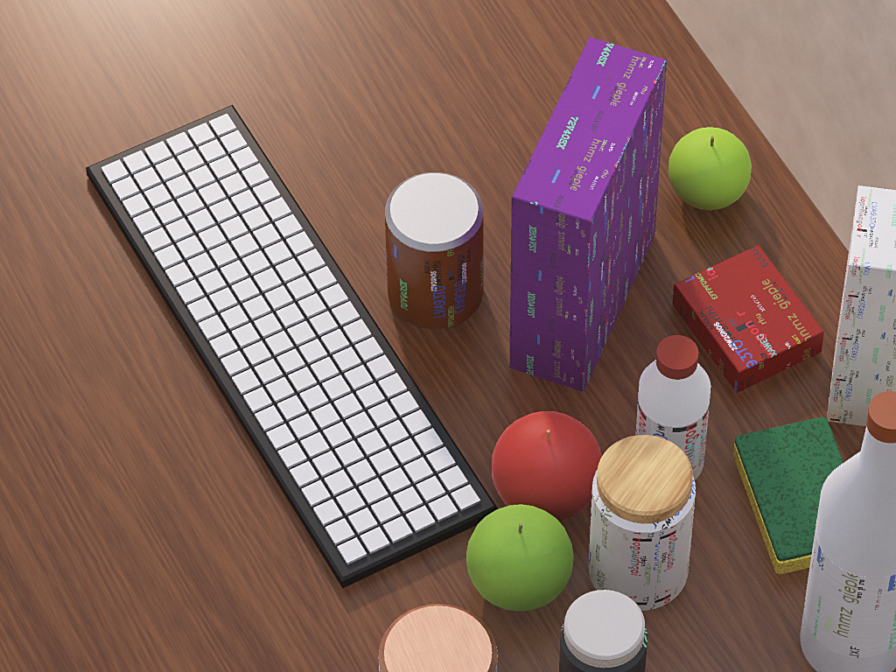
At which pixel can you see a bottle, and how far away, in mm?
(675,399), 2611 mm

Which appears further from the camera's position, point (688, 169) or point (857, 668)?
point (688, 169)

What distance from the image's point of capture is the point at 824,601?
2.53m

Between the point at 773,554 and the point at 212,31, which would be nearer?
the point at 773,554

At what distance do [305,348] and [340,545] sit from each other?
0.583 feet

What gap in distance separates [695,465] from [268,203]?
16.05 inches

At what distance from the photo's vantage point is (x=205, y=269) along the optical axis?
9.176 feet

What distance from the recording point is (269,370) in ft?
9.00

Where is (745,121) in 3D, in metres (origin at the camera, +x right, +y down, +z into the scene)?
(0.238, -0.172, 2.897)

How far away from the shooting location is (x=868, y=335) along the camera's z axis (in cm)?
263.3

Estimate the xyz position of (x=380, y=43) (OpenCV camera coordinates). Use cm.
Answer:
(-5.5, -23.8, 294.5)

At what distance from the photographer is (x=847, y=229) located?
3658mm

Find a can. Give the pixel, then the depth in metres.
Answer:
(435, 250), 2.695 metres

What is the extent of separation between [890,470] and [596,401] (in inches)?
15.08

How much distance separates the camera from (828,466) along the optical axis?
268.0 cm

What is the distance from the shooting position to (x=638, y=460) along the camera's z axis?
2555 mm

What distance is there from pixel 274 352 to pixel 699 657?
1.332 ft

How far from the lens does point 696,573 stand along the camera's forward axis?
265.8cm

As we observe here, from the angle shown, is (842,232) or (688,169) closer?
(688,169)
